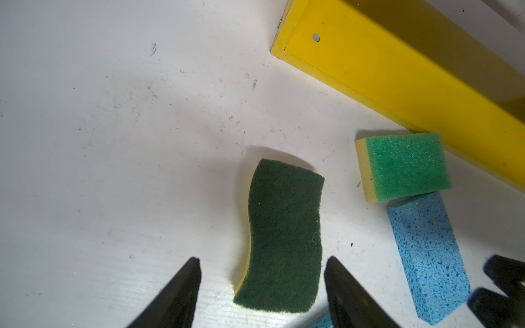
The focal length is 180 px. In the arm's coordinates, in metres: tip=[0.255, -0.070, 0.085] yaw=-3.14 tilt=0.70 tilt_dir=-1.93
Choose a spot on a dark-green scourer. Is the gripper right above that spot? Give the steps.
Dark-green scourer: pixel (283, 236)
Spot straight below the gripper: (234, 235)
Gap right in the picture ≈ 0.038 m
Gap up in the picture ≈ 0.002 m
Picture right, in the arm's axes = (cos(yaw), sin(yaw)) = (cos(-3.14), sin(-3.14)) = (-1.000, -0.002)
Picture up, in the arm's axes = (-sin(yaw), cos(yaw)) = (0.002, -1.000)
Move = gap right × picture right + gap up × picture up = 0.038 × (-1.000, -0.002) + 0.002 × (0.002, -1.000) = (-0.038, -0.002) m
Goal = tip + move = (0.255, -0.070) + (-0.038, -0.002) = (0.217, -0.072) m
Length of the move = √((-0.038)² + (-0.002)²) = 0.038 m
Lined up (within 0.02 m)? 0.038 ≥ 0.02, so no
